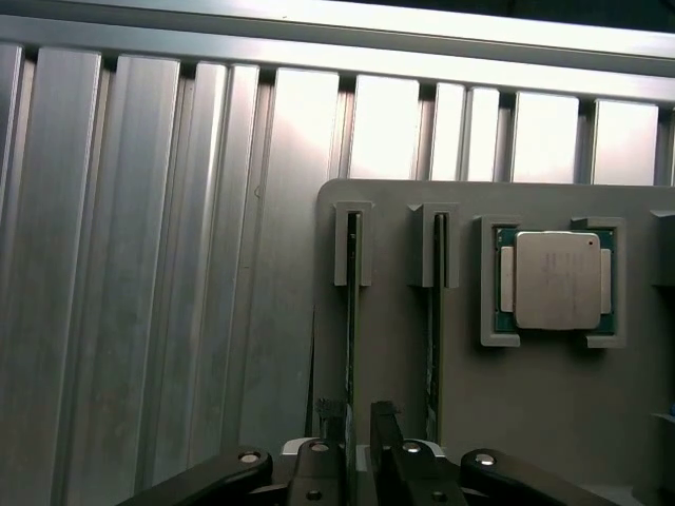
How far from the surface at 469,468 is the surface at 467,390? Give it in m. A rough figure will do. Number only. 0.10
Estimate the camera's range to the surface at 417,273. Give it in m. A rough figure will do. Number only. 0.18
How far into the scene is the surface at 469,468, counting from the camera? Give it in m. A rough figure will do. Number only. 0.10
Measure the straight-line distance from the surface at 408,168 to the surface at 204,191. Give it in m. A rough figure will do. Number only. 0.10
Estimate the real-world distance between the surface at 634,71 and the surface at 69,335. Give it in m. A rough figure will do. Number only. 0.31
